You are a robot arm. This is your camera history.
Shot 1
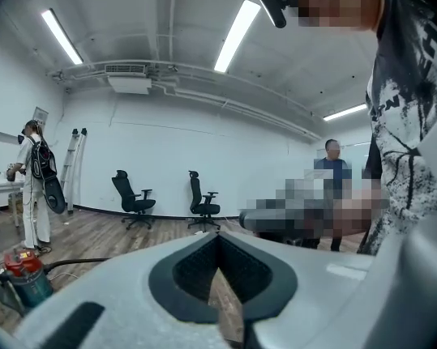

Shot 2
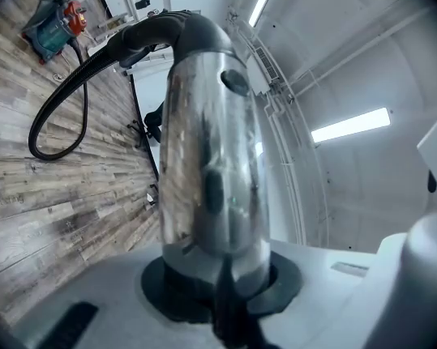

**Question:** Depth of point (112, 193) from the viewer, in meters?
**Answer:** 1.01 m

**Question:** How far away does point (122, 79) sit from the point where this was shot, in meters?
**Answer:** 1.79 m

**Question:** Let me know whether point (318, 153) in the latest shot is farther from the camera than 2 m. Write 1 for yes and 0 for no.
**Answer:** 1

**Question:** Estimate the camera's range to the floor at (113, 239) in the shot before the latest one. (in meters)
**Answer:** 1.33 m

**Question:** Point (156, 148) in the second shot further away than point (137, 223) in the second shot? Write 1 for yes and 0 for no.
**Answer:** 1

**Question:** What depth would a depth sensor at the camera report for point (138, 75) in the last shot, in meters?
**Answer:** 2.21 m

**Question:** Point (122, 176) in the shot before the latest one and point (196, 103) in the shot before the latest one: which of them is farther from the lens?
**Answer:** Point (196, 103) in the shot before the latest one

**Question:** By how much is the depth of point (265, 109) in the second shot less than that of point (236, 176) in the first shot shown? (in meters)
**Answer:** 0.61 m

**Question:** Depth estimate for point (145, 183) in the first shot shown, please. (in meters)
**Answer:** 2.40 m

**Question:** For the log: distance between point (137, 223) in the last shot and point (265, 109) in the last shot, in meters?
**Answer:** 3.11 m

